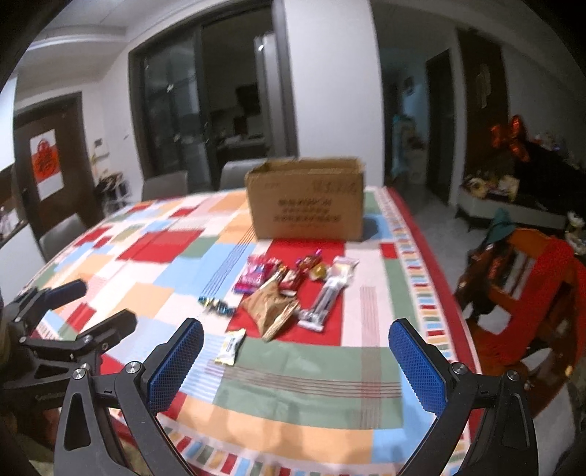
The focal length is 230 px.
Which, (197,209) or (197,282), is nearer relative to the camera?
(197,282)

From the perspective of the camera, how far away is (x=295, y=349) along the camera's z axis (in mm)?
262

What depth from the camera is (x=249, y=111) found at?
339.9 centimetres

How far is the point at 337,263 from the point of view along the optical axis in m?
0.396

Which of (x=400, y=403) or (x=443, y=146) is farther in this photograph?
(x=443, y=146)

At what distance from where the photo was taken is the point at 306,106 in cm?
130.0

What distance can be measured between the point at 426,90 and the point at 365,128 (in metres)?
2.575

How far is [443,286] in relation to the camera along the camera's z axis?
0.318m

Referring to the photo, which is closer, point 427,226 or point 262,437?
point 262,437

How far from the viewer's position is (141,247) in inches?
21.90

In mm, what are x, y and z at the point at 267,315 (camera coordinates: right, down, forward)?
(-37, 81, 279)

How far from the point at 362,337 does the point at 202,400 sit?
21.1 cm

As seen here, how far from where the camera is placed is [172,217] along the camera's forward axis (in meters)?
0.735

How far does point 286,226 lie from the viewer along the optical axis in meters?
0.474

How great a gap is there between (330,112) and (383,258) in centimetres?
130.8

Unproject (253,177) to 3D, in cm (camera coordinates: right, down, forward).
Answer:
(-8.4, -14.8, 42.3)

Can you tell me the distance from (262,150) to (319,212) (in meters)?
3.388

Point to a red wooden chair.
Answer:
(531, 289)
